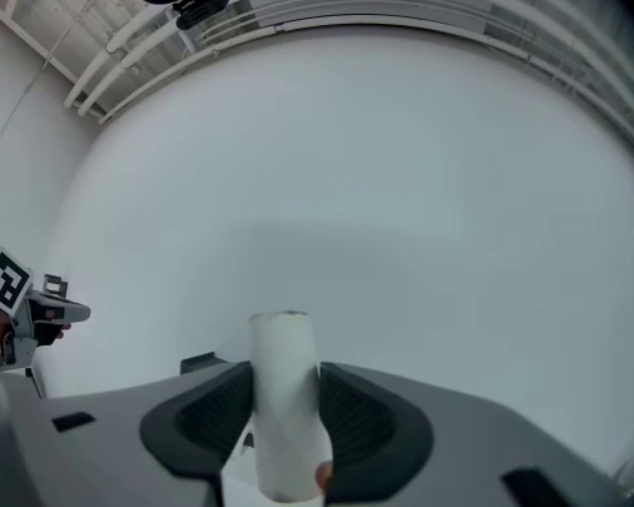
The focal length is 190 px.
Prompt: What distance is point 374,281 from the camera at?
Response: Around 29.0 centimetres

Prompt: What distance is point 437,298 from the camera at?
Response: Around 27.1 centimetres

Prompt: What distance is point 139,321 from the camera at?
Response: Around 31.2 centimetres

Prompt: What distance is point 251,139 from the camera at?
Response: Around 42.3 centimetres

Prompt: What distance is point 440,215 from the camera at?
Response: Around 31.0 centimetres

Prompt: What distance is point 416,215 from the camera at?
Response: Around 31.5 centimetres

